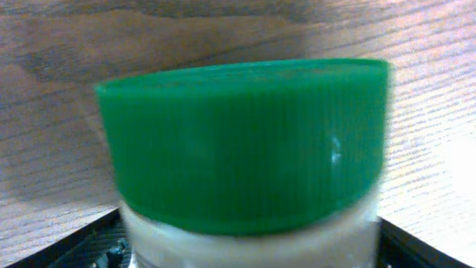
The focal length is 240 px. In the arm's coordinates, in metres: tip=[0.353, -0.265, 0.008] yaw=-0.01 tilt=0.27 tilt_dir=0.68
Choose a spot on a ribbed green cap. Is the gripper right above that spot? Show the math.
Ribbed green cap: pixel (245, 141)
Going straight down, the gripper lands at: (237, 219)
Gap right in the image ≈ 0.002 m
Gap up in the image ≈ 0.033 m
Image right, in the arm's axes = (cos(yaw), sin(yaw)) = (cos(-0.01), sin(-0.01)) = (1.000, -0.010)
Image up, in the arm's axes = (-sin(yaw), cos(yaw)) = (0.010, 1.000)
Move = gap right × image right + gap up × image up = 0.002 × (1.000, -0.010) + 0.033 × (0.010, 1.000) = (0.002, 0.033) m
New position = tip + move = (0.353, -0.265) + (0.002, 0.033) = (0.355, -0.232) m
Distance to move = √(0.002² + 0.033²) = 0.033 m
Lined up (within 0.02 m)? 0.033 ≥ 0.02, so no
